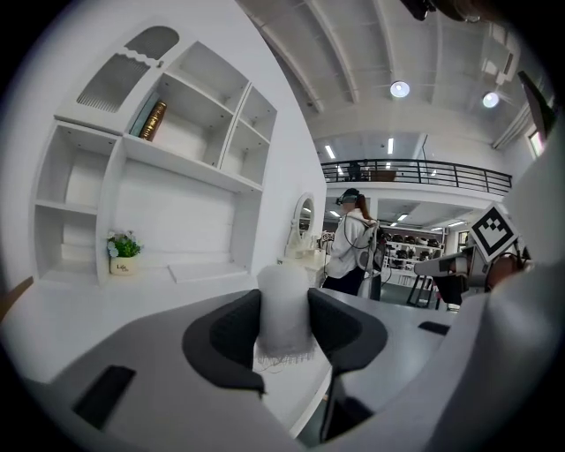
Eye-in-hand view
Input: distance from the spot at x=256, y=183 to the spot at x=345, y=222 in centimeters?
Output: 82cm
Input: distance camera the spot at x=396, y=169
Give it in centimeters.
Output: 312cm
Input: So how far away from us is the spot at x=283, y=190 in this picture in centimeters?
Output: 134cm
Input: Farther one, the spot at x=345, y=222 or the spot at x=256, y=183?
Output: the spot at x=345, y=222
